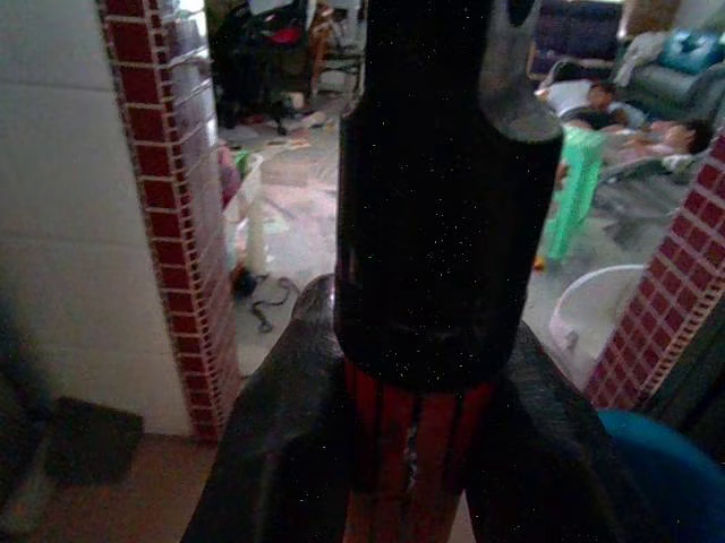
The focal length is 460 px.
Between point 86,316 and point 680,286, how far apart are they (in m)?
1.010

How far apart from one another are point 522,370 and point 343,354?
0.025 metres

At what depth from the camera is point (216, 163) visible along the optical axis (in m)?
0.761

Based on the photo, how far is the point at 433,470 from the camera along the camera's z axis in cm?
6.7

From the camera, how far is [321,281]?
8.7 centimetres

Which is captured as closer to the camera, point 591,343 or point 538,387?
point 538,387

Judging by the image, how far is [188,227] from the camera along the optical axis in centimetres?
65.9

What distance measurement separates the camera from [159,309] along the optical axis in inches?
29.42

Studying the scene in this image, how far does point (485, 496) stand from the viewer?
6.5cm

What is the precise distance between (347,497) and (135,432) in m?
1.002

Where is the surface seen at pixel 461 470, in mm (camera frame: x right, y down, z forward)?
(14, 30, 69)

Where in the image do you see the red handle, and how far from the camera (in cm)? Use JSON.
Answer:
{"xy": [415, 464], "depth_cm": 6.6}

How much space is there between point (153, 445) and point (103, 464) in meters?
0.089

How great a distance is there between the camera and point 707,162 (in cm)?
77.0

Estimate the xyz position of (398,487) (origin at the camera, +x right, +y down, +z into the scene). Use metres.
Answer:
(0.005, 0.032, 0.069)

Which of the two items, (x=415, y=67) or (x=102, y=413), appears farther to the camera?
(x=102, y=413)

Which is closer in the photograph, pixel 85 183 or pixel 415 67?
pixel 415 67

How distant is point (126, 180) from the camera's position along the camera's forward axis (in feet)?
2.004
